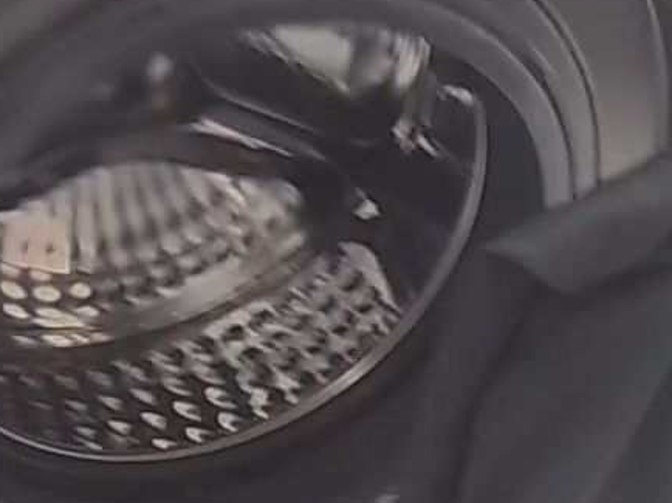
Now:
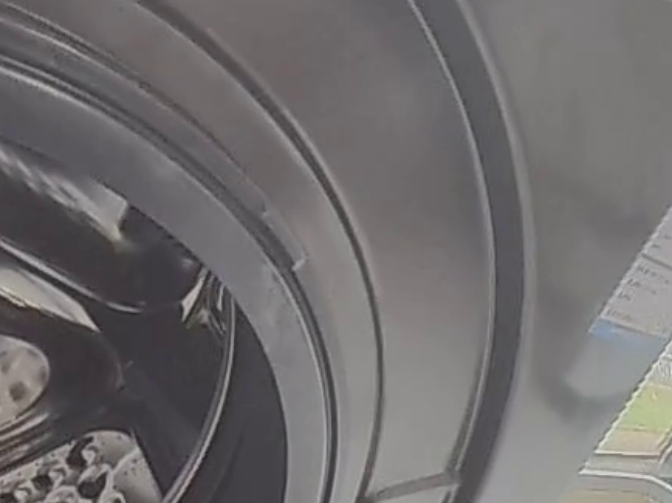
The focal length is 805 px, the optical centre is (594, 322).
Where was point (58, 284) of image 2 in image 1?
[301, 132]
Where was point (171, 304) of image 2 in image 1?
[388, 133]
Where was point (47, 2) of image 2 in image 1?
out of view
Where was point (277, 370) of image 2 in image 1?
[537, 149]
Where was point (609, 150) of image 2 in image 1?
out of view
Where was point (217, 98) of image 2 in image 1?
out of view
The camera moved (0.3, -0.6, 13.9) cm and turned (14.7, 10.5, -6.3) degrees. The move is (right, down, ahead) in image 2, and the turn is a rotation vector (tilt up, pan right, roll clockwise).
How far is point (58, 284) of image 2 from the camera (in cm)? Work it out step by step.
Match in image 1: (301, 132)
Lens distortion: too large to triangulate
Depth by eye ~ 46.1 cm
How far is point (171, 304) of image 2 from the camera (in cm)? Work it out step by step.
Match in image 1: (388, 133)
Lens distortion: too large to triangulate
Depth by eye ~ 53.2 cm
